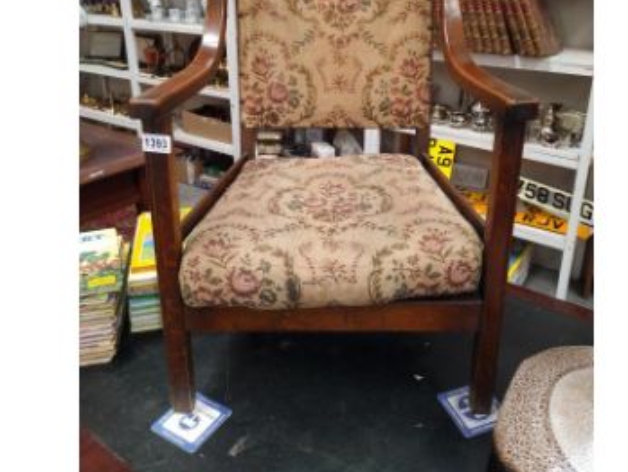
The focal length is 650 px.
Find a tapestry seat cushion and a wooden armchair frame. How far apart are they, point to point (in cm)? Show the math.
Tapestry seat cushion: at (328, 236), depth ≈ 109.1 cm
Wooden armchair frame: at (339, 317), depth ≈ 110.3 cm
Gap in the image plane ≈ 14.1 cm
Depth gap = 110.3 - 109.1 = 1.2 cm
Straight-line distance = sqrt(gap in the image plane^2 + depth gap^2) = sqrt(14.1^2 + 1.2^2) = 14.2 cm
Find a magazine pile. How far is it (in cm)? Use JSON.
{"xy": [101, 294], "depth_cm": 134.6}
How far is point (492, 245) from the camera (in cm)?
108.6
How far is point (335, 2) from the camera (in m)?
1.395
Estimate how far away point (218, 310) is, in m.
1.096
